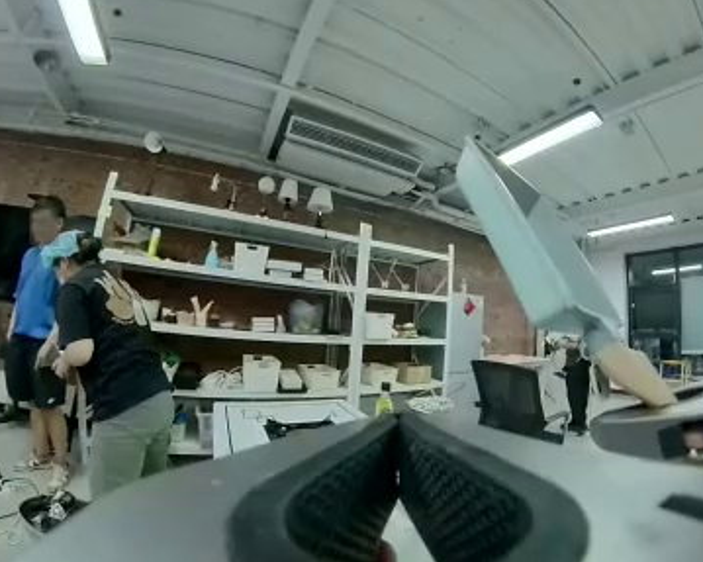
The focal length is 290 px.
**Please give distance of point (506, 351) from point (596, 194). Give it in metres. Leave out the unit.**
2.54

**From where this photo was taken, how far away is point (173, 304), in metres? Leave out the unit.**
2.47

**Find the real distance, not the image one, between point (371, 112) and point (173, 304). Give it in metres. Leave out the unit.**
2.37

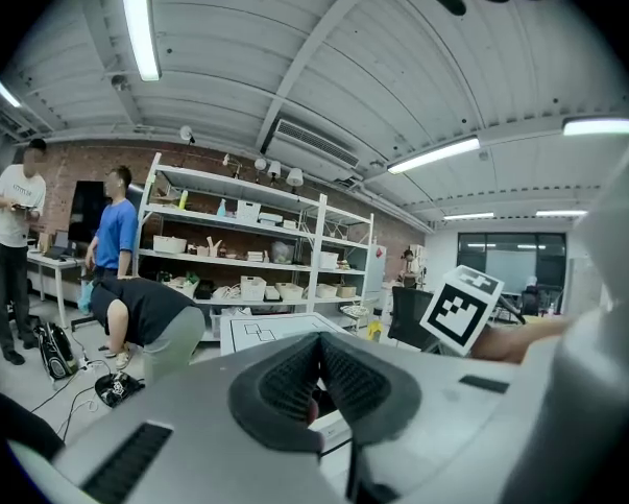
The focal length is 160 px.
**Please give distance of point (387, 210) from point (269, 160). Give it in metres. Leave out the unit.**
2.68

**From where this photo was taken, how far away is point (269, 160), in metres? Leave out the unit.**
2.14

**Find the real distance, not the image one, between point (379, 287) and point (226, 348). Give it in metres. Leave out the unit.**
2.70

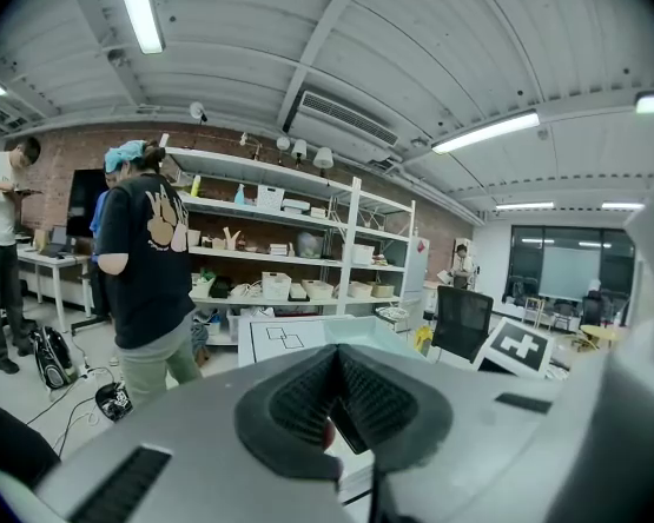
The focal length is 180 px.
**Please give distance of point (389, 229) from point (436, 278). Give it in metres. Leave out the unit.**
1.89

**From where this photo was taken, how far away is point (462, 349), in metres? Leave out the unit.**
1.22

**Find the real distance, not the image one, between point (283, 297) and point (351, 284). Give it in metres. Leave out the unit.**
0.93

